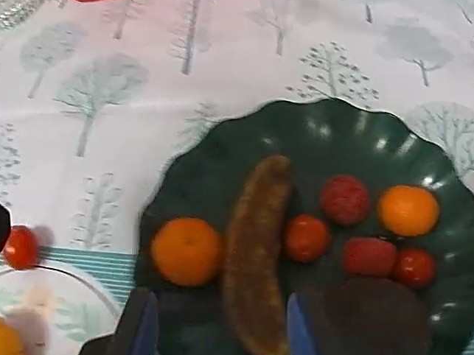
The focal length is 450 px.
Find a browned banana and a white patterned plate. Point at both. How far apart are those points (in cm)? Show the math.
Browned banana: pixel (257, 258), depth ≈ 27.4 cm
White patterned plate: pixel (88, 295), depth ≈ 32.0 cm
Difference across the image ≈ 12.8 cm
Depth difference = 32.0 − 27.4 = 4.6 cm
Straight-line distance = √(difference across the image² + depth difference²) = √(12.8² + 4.6²) = 13.6 cm
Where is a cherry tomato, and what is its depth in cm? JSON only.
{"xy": [20, 247], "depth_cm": 32.3}
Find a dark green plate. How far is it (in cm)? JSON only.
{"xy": [367, 134], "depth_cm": 32.7}
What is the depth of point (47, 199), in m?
0.37
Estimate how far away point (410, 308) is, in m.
0.23
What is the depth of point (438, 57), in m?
0.38
